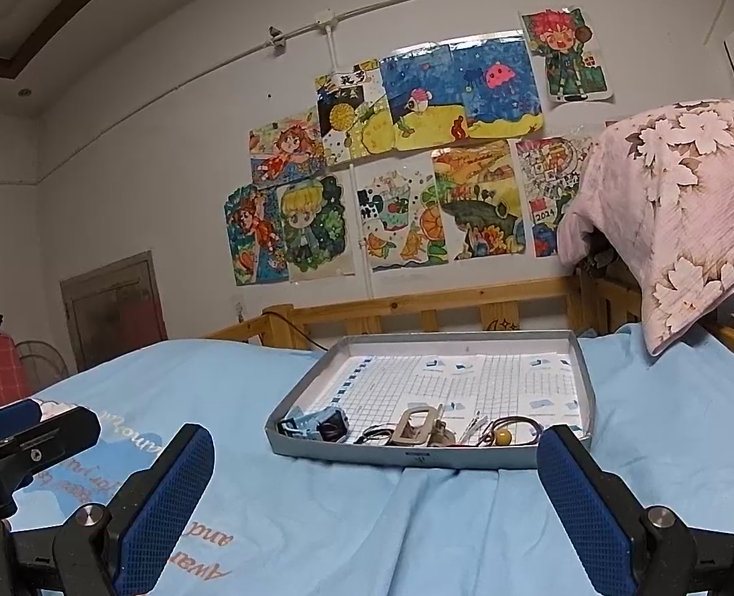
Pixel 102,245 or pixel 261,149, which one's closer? Pixel 261,149
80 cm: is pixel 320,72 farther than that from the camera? Yep
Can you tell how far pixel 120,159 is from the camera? About 169 cm
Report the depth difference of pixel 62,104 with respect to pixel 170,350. About 116 cm
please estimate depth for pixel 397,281 About 136 cm
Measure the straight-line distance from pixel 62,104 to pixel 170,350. About 234 cm
